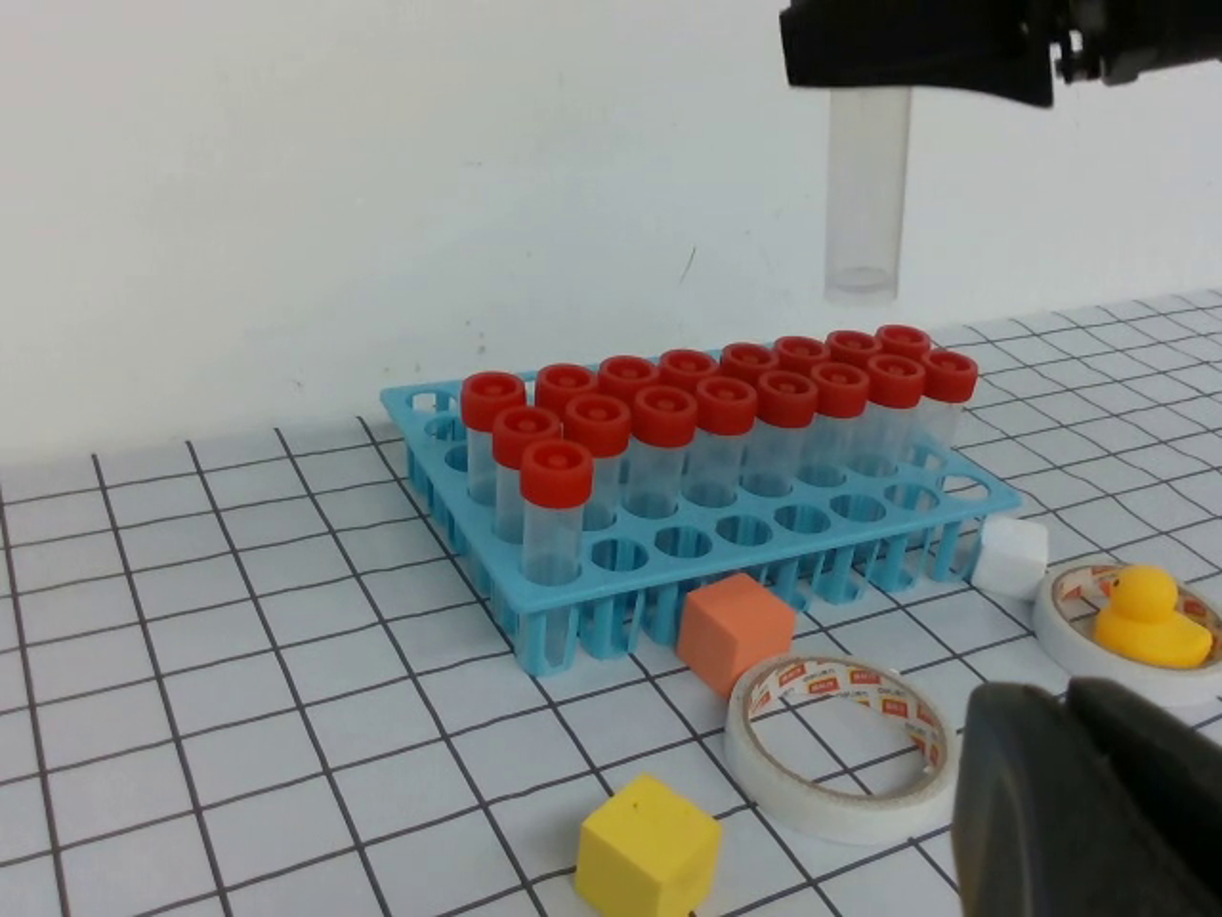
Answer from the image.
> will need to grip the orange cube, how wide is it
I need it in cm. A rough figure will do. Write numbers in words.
five centimetres
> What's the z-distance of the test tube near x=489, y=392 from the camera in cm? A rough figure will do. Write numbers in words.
fifty centimetres
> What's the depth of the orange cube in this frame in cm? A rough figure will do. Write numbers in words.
forty-nine centimetres
